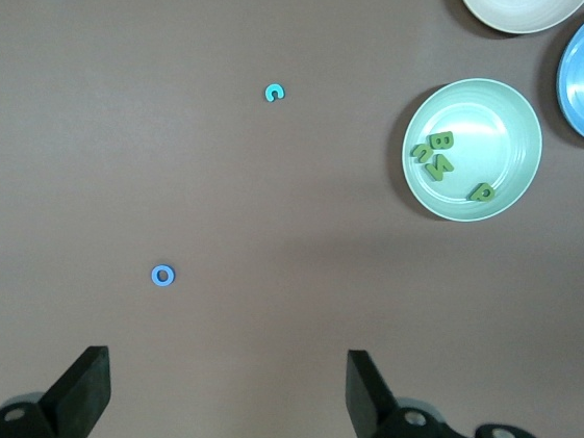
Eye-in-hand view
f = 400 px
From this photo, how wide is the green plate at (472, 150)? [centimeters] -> 19.7 centimeters
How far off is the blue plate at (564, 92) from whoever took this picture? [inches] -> 21.8 inches
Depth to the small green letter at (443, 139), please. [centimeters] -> 57.0 centimeters
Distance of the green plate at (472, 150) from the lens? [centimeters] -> 57.9 centimeters
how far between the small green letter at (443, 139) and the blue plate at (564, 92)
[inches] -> 6.8 inches
